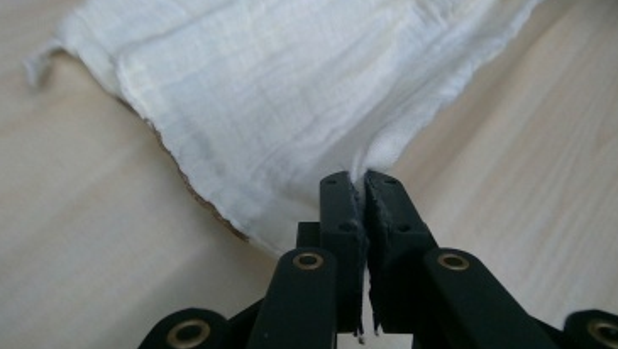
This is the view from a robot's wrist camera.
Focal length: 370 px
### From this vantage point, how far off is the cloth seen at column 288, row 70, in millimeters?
181 millimeters or so.

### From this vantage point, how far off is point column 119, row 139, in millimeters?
159 millimeters or so.

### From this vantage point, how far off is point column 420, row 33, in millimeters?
199 millimeters or so.

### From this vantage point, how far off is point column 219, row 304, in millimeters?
138 millimeters or so.

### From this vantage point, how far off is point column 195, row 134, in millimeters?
160 millimeters or so.

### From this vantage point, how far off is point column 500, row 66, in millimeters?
214 millimeters or so.

